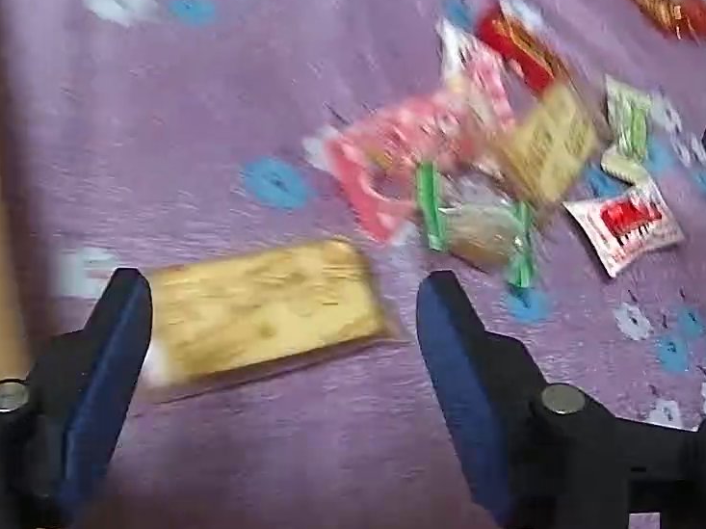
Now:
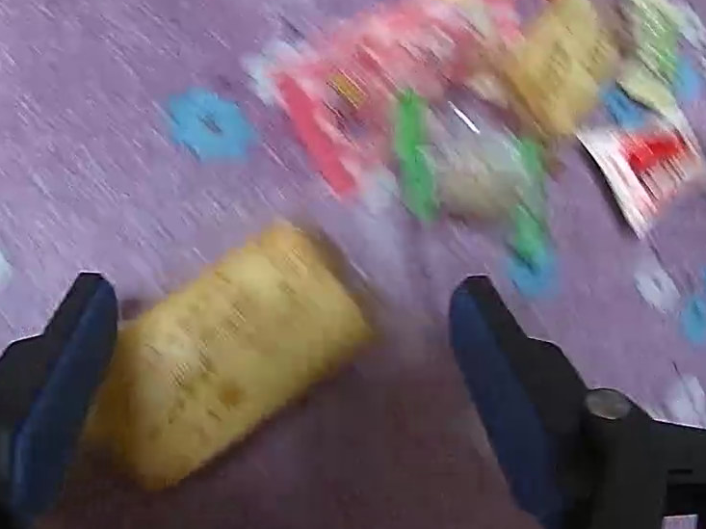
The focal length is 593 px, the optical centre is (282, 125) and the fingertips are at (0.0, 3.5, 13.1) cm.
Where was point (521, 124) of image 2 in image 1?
[515, 191]
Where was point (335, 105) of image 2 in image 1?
[372, 171]
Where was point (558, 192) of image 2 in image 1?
[546, 244]
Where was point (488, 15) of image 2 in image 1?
[488, 106]
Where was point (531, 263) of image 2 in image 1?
[524, 298]
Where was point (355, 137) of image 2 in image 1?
[388, 195]
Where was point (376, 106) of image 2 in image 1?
[403, 172]
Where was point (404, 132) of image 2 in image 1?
[424, 192]
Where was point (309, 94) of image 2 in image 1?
[353, 163]
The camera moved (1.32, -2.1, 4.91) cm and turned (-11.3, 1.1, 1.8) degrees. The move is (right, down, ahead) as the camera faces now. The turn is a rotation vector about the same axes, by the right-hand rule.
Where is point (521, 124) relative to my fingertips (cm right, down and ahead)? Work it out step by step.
Same point in image 1: (515, 191)
Lens distortion: too large to triangulate
Depth ≈ 18.0 cm
Right of the camera ≈ 7.7 cm
Down from the camera ≈ 0.0 cm
From the fingertips = (right, down, depth) - fingertips = (7.7, 0.0, 18.0) - (0.0, 3.5, 13.1) = (7.7, -3.5, 4.9) cm
Between the fingers? no
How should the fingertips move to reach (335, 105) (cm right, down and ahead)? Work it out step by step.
Same point in image 1: (372, 171)
Lens distortion: small
Corrected for the turn = (372, 171) rotated by (11.3, -1.1, -1.8) degrees = (360, 51)
Disparity in y = 51 - 105 = -54 px
Pixels from centre = 51 - 125 = -74 px
Depth = (focal length × move down - pixels from centre × move ahead) / disparity = (593 × (-2.1) - (-74) × 4.91) / (-54) = (-1245.3 - (-363.34)) / (-54) = -881.96 / (-54) = 16.3 cm
Right of the camera = (x - centre x) × depth / focal length = (335 - 282) × 16.3 / 593 = 1.5 cm
Down from the camera = (y - centre y) × depth / focal length = (105 - 125) × 16.3 / 593 = -0.5 cm
From the fingertips = (right, down, depth) - fingertips = (1.5, -0.5, 16.3) - (0.0, 3.5, 13.1) = (1.5, -4.0, 3.2) cm
Between the fingers? no
